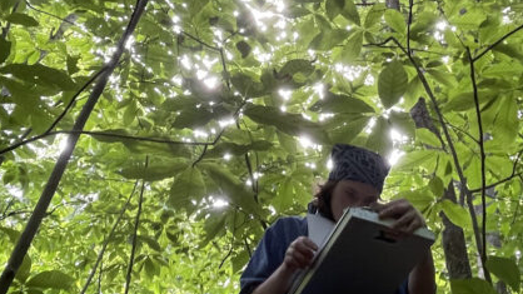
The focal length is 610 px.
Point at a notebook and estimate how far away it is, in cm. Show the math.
Location: (355, 263)
Endpoints: (288, 292), (431, 233)
Span in the image = √((431 − 288)² + (292 − 233)²) = 155 px
Real span ≈ 30.8 cm
Distance = focal length × real span / span in the image = 610 × 30.8 / 155 = 121.2 cm
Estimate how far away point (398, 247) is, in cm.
118.7
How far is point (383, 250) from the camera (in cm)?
119.4
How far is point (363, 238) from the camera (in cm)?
116.6
